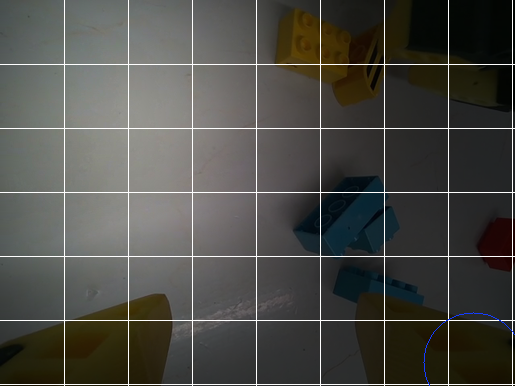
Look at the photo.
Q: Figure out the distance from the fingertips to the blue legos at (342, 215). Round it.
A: approx. 12 cm
